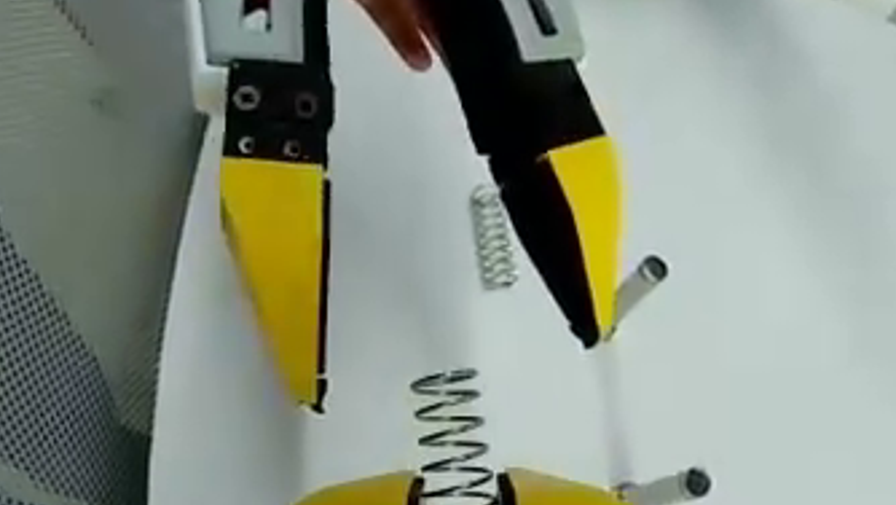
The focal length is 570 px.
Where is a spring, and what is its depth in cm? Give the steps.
Position in the image: (492, 240)
Endpoints: (484, 185), (501, 289)
Apparent size = √((501 - 484)² + (289 - 185)²) = 105 px
Physical size ≈ 5.2 cm
Depth = focal length × physical size / apparent size = 570 × 5.2 / 105 = 28.2 cm
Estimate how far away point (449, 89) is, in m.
0.329
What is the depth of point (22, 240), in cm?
17.6
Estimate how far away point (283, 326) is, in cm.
10.5
